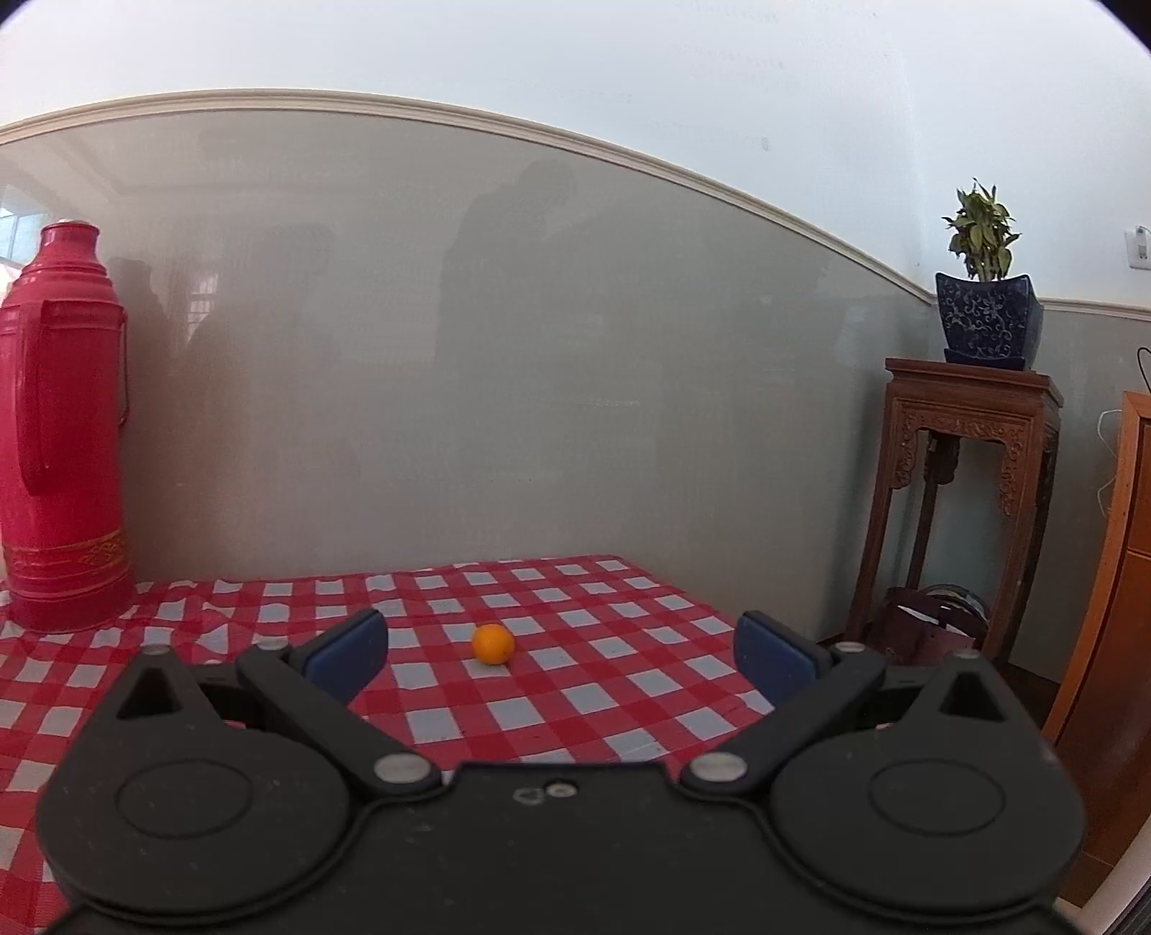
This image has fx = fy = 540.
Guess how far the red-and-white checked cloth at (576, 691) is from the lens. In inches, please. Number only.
14.4
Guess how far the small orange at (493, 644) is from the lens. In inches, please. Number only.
15.2
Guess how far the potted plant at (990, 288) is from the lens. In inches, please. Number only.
24.8
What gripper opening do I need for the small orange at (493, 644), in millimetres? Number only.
33
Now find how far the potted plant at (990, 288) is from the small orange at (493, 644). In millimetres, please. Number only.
912
